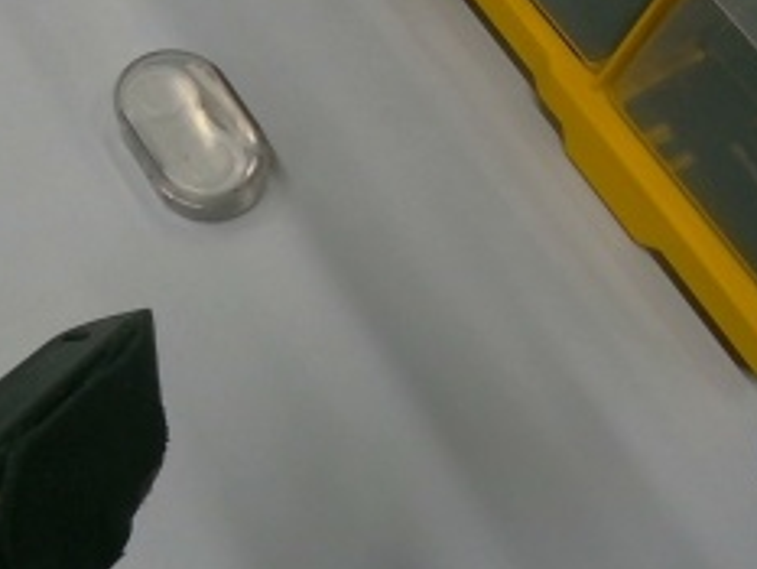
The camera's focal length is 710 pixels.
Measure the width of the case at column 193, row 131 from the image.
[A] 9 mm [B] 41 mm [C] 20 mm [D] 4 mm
B
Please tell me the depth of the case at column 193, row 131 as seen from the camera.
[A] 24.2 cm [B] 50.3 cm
A
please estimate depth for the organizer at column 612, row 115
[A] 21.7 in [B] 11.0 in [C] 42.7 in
B
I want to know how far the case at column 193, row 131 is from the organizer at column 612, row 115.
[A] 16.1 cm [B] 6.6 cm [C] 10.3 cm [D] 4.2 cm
A
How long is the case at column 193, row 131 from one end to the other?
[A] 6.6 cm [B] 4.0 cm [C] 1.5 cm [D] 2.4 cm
A
